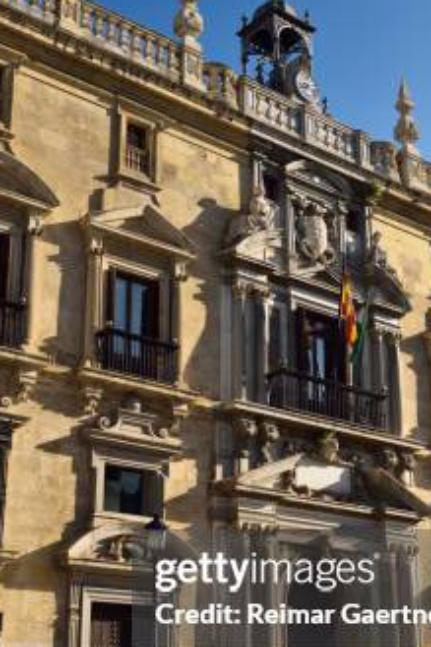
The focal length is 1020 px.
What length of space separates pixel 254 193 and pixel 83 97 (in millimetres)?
4307

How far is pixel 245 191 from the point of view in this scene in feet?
74.0

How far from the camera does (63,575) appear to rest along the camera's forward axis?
16838 millimetres

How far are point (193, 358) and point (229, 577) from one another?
431 cm

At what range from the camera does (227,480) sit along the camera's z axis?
19.3 metres

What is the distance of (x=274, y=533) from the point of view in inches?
781

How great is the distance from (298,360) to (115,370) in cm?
493

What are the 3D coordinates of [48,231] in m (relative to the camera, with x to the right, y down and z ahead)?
(-3.05, -1.68, 18.75)

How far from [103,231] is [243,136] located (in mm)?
5087

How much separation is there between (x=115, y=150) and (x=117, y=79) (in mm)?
1513

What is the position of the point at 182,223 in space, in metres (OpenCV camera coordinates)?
(-0.68, -2.05, 21.05)

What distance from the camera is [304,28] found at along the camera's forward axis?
27541mm

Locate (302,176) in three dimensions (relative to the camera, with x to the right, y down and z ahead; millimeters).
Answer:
(1988, -3372, 23617)

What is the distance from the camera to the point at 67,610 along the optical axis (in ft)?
54.7

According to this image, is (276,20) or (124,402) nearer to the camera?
(124,402)

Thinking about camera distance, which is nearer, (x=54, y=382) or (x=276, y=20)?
(x=54, y=382)

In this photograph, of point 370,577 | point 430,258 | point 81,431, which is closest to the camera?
point 81,431

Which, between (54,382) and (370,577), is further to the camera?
(370,577)

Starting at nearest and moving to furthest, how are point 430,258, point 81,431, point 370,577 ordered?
point 81,431
point 370,577
point 430,258

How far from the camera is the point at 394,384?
23547mm

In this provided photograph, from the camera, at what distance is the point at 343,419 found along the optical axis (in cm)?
2194

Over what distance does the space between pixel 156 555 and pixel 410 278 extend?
11.3m

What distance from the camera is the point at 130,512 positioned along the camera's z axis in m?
18.3
